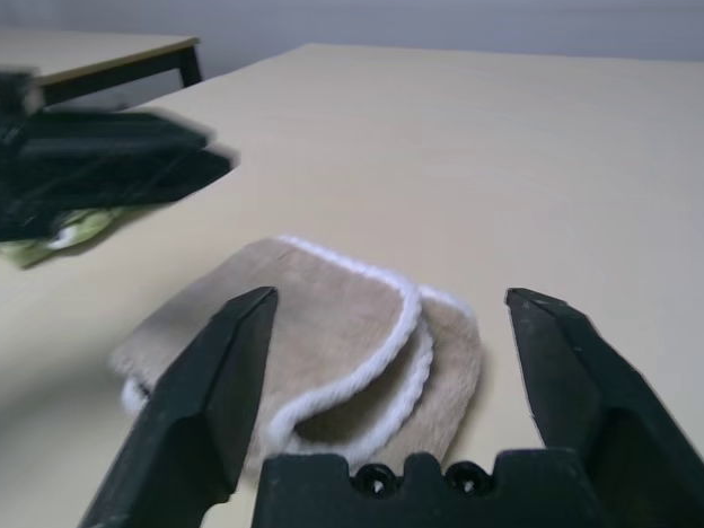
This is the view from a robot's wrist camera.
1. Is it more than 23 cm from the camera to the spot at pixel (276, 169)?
Yes
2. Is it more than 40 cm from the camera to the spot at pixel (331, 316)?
No
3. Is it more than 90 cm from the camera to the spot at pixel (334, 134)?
No
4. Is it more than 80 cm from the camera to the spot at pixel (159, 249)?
No
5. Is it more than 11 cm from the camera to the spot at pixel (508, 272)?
Yes
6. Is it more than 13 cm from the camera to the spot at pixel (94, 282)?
Yes
